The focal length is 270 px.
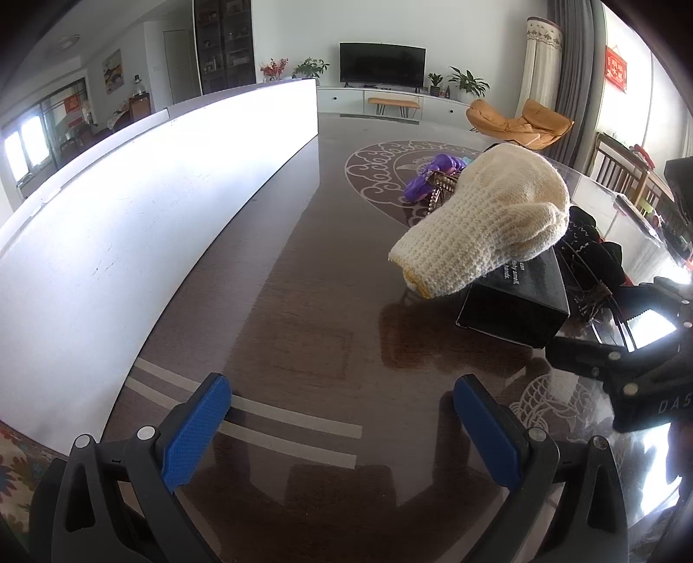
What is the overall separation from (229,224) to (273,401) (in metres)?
0.151

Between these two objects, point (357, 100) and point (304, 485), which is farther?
point (357, 100)

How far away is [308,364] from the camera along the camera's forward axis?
0.398ft

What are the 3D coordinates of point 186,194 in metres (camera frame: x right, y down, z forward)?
(-0.097, -0.066, 0.139)

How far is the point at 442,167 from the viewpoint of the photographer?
0.177m

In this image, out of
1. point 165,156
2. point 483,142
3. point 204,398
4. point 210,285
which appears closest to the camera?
point 204,398

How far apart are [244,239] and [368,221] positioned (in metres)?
0.094

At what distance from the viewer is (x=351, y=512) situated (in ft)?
0.256

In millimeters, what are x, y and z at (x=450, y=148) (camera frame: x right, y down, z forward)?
(176, -242, 350)

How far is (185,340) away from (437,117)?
2893 millimetres

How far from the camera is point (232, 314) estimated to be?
141 mm

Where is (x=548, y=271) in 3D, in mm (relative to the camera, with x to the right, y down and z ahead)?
(116, -15, 114)

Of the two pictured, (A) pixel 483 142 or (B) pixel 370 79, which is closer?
(A) pixel 483 142

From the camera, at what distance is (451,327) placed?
0.134 meters

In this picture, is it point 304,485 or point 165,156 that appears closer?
point 304,485

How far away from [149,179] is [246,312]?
94mm

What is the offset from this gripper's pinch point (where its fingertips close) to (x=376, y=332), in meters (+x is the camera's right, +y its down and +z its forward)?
(0.019, -0.018, 0.002)

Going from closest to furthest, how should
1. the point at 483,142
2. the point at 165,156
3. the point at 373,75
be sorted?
the point at 165,156 < the point at 483,142 < the point at 373,75

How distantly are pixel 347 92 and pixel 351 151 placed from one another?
2612 millimetres

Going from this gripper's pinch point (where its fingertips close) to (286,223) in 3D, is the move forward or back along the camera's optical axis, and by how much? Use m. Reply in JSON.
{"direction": "forward", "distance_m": 0.065}

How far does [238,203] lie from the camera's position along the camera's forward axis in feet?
0.674

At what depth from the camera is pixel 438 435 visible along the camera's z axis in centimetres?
9.8

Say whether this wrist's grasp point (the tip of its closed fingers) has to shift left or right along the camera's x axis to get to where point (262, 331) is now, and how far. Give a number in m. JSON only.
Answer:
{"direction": "left", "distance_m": 0.040}

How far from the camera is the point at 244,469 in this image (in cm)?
8.8

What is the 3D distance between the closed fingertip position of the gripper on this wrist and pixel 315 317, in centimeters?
2.9

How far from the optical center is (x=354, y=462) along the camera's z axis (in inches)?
3.63

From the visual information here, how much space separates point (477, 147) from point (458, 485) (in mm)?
502
